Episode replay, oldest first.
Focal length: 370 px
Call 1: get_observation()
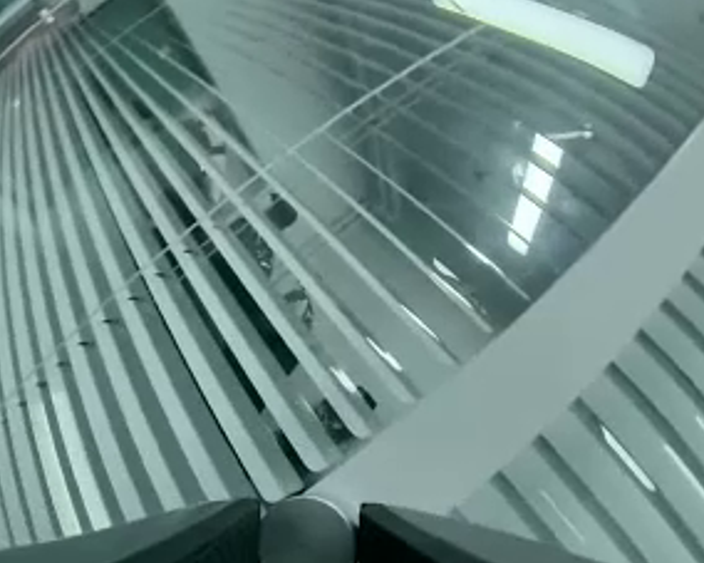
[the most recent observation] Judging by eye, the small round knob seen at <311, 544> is 10.2 centimeters from the camera.
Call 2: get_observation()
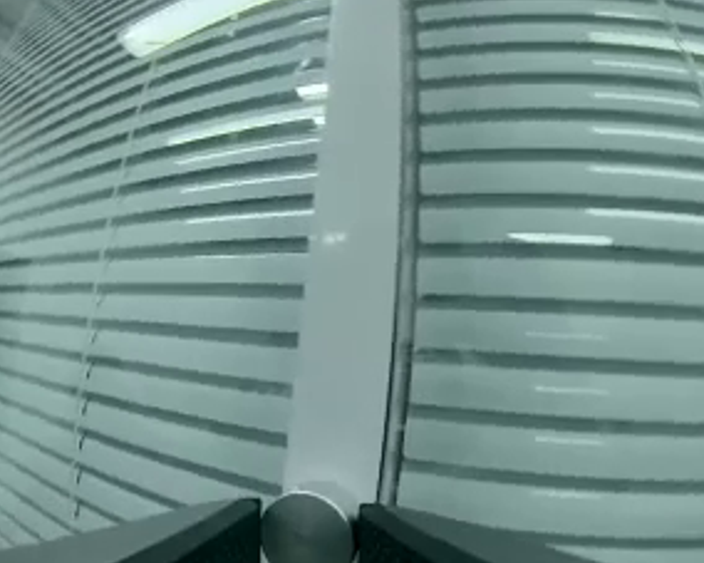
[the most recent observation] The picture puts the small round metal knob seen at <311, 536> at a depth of 10.2 centimeters.
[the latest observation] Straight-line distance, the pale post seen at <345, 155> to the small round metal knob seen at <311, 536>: 13.7 centimeters.
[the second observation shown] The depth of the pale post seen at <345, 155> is 14.4 centimeters.
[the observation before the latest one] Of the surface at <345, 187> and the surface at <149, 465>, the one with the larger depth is the surface at <345, 187>.
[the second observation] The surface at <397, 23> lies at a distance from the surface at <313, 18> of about 7.6 centimeters.
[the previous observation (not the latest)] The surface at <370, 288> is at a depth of 16.8 centimeters.
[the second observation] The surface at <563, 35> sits 15.0 centimeters from the camera.
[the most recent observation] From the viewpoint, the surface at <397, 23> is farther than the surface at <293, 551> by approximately 5.7 centimeters.
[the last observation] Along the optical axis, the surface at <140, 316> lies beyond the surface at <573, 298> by 6.4 centimeters.
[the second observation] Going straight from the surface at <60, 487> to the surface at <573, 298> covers 29.3 centimeters.
